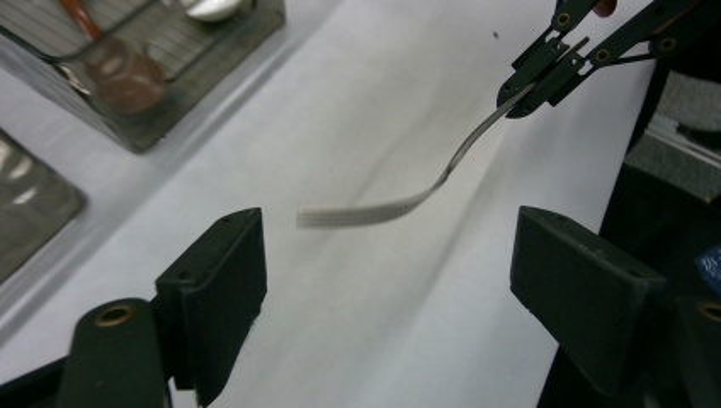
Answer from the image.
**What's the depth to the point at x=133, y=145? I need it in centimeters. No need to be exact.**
About 21 centimeters.

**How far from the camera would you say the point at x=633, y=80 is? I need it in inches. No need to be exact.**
Somewhere near 11 inches.

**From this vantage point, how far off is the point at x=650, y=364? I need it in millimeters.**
Looks like 66 millimeters.

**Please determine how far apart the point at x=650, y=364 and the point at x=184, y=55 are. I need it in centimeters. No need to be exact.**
About 29 centimeters.

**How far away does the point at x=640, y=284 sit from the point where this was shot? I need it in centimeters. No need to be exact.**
Its depth is about 6 centimeters.

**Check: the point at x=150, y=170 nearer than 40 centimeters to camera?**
Yes

